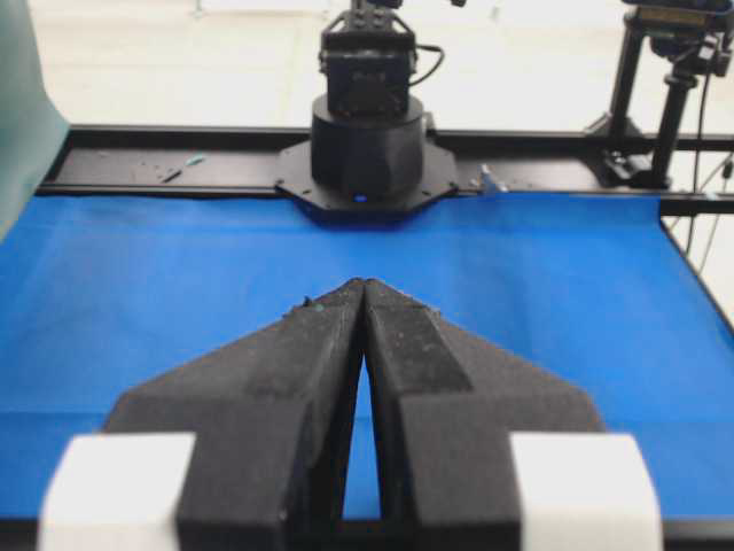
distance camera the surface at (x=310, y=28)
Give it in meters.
3.32
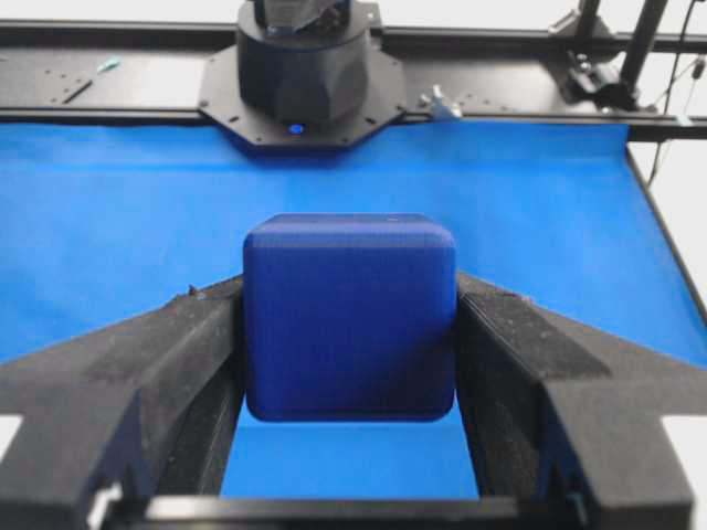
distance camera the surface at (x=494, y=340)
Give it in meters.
0.12
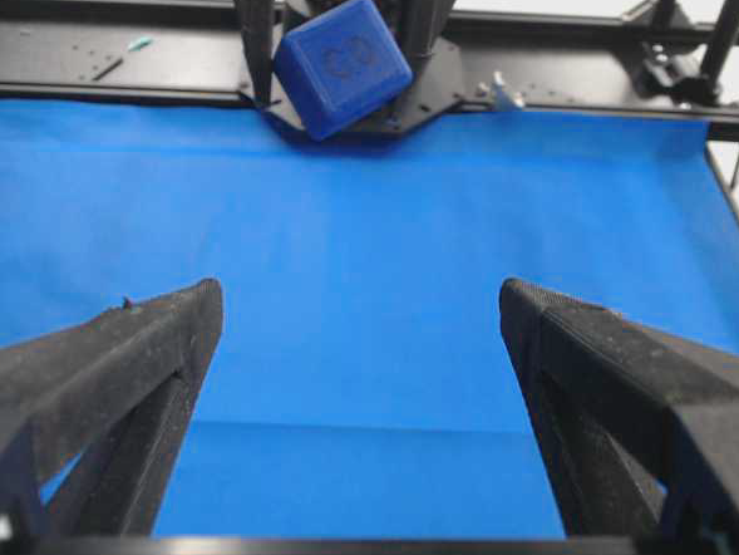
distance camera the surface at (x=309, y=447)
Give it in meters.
0.48
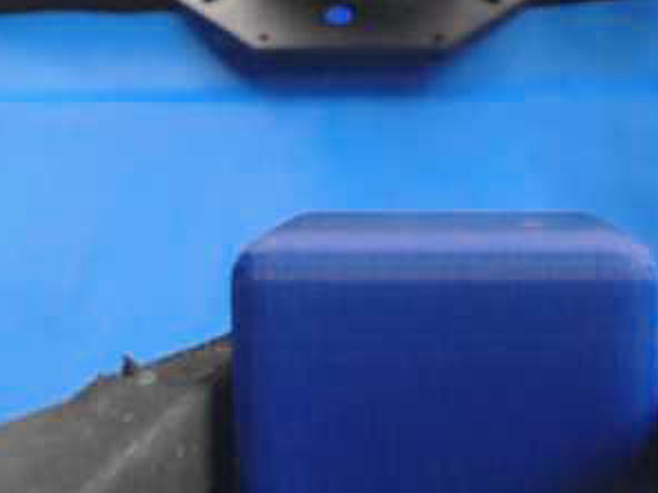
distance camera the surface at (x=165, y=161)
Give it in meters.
0.61
